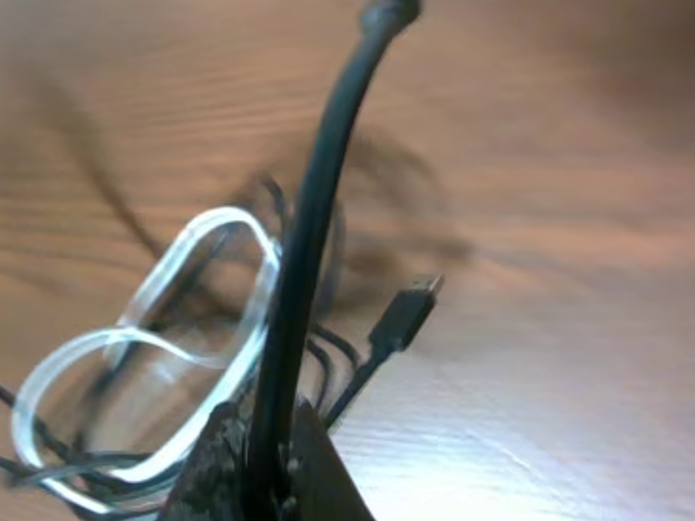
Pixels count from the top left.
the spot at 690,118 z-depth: 240 millimeters
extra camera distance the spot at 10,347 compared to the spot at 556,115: 103 millimeters
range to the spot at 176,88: 321 millimeters
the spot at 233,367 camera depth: 296 millimeters
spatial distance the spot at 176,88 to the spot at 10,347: 192 millimeters
